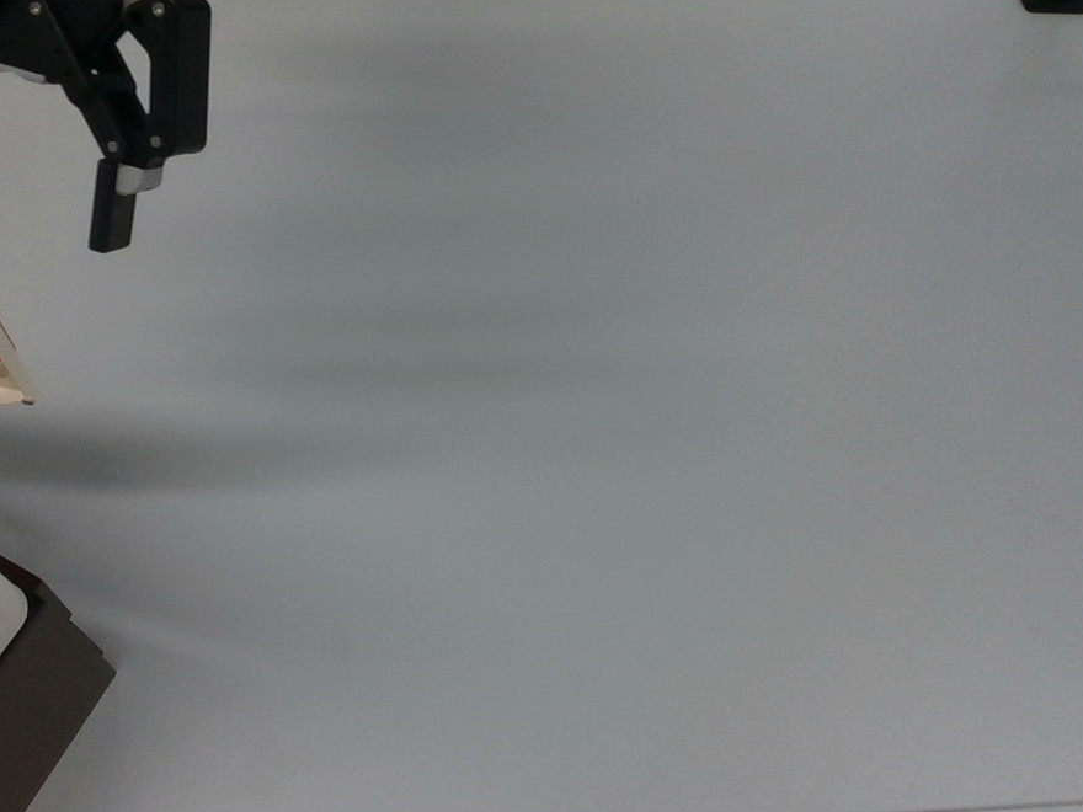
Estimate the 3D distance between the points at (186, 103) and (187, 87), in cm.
1.1
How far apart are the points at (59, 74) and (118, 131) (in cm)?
3.0
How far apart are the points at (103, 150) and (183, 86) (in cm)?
4.0
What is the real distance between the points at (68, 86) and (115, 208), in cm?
4.9
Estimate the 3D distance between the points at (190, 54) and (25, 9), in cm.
6.2
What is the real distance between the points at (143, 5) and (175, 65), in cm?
2.7
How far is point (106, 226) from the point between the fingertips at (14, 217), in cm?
5.0
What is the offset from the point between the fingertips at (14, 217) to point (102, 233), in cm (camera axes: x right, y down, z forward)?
4.3, 1.0, -2.2
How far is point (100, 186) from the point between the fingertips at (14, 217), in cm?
5.4
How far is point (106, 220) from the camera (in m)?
0.439
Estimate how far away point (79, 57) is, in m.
0.414
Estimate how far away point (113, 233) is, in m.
0.441
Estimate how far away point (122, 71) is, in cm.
43.9
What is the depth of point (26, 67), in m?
0.427
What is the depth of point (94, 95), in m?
0.416
